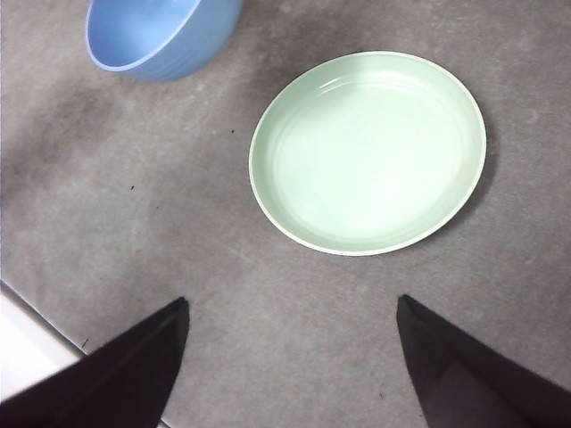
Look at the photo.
To center on the blue bowl at pixel (141,39), the arm must translate left.
Along the gripper's pointing direction, the green plate at pixel (368,151) lies ahead of the fingertips by 0.259 m.
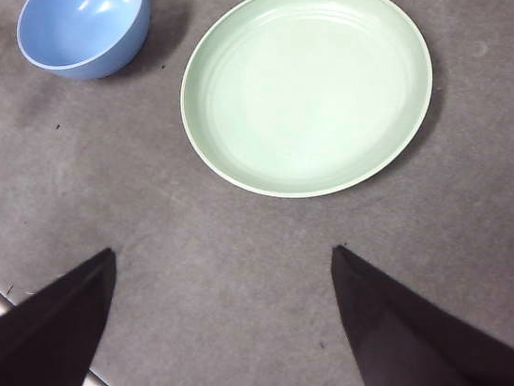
To center on the blue bowl at pixel (83,22), the arm must translate left.
Along the gripper's pointing direction, the blue bowl at pixel (83,22) lies ahead of the fingertips by 0.372 m.
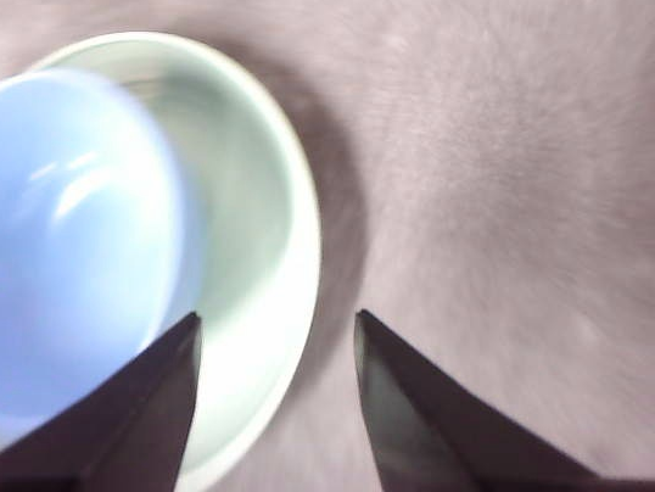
To center on the blue bowl at pixel (50,247), the arm must translate left.
Along the gripper's pointing direction, the blue bowl at pixel (50,247) lies ahead of the fingertips by 0.122 m.
